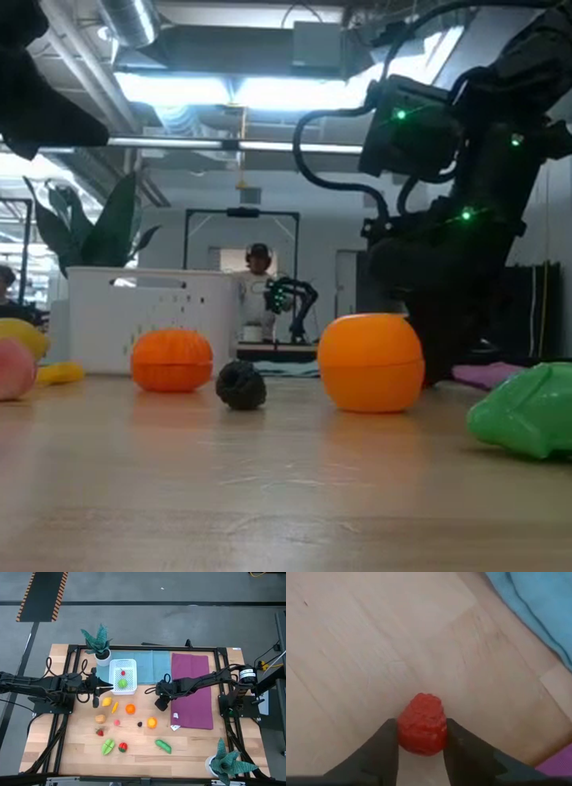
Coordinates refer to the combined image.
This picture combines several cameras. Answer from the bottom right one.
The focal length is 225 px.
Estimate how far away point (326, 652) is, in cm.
9.6
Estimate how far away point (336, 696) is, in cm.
9.7
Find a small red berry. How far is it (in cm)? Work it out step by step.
Location: (423, 724)
Endpoints: (422, 692), (422, 755)
Span in pixels = 755 - 692 = 63 px
Actual span ≈ 2.6 cm
Distance = focal length * actual span / span in pixels = 225 * 2.6 / 63 = 9.3 cm
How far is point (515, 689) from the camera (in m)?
0.096
